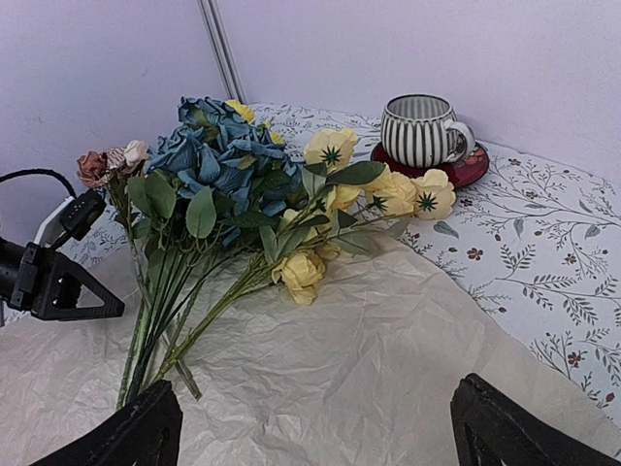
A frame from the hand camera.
<question>Should the camera pan left to bring the mug to the centre of the shot?</question>
<answer>no</answer>
<question>Want the mug closer to the image centre? Push it from which side, right or left?</question>
<answer>right</answer>
